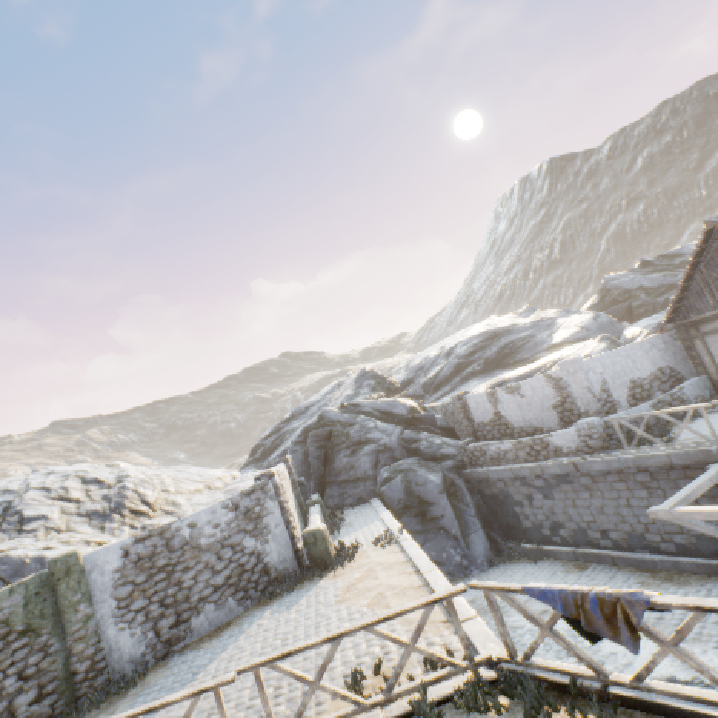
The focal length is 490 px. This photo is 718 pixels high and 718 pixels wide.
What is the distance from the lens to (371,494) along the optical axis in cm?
2293

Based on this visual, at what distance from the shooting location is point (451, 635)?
8910 mm

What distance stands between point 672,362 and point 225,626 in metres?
18.1

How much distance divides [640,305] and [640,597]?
115 ft

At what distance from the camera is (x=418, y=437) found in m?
24.5

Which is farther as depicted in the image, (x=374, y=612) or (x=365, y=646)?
(x=374, y=612)

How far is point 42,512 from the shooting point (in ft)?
58.1

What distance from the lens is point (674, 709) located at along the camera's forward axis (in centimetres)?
575

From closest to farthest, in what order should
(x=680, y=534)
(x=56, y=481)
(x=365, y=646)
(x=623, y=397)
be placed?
(x=365, y=646) → (x=680, y=534) → (x=623, y=397) → (x=56, y=481)

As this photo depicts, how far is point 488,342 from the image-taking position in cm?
3506

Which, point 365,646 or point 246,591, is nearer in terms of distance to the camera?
point 365,646

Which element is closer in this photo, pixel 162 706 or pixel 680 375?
pixel 162 706

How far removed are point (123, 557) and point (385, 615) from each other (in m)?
8.06

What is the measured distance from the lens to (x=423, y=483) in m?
22.1

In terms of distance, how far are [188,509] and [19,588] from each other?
9144 millimetres

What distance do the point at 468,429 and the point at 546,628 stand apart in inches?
663

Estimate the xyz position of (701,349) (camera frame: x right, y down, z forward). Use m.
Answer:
(12.48, -0.42, 19.58)

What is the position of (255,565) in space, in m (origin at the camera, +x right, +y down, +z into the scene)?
(-3.04, 5.88, 14.34)

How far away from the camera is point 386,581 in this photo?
12410 mm

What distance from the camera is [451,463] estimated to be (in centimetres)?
2292

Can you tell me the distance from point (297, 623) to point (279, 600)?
2.24m

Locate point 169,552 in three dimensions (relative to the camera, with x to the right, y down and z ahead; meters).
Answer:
(-5.07, 5.11, 12.97)

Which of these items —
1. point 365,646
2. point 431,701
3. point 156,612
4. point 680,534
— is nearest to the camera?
point 431,701
